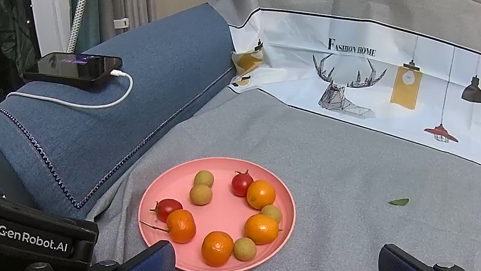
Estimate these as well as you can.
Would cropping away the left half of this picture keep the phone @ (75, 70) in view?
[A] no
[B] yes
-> [A]
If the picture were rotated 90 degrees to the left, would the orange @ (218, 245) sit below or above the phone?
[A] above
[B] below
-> [A]
